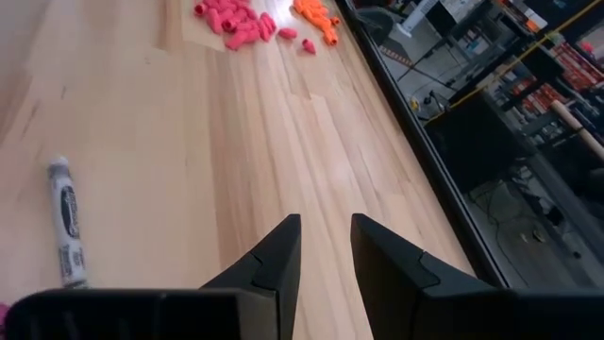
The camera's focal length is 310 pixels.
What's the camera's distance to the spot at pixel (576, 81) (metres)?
2.60 m
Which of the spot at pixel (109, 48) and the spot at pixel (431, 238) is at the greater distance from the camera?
The spot at pixel (431, 238)
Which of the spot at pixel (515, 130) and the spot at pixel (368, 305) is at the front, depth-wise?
The spot at pixel (368, 305)
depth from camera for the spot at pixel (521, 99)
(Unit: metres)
2.61 m
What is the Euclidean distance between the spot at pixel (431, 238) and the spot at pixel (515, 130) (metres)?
2.14 m
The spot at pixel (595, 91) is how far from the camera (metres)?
2.37 m
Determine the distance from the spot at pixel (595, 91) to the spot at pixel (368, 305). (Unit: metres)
3.29 m
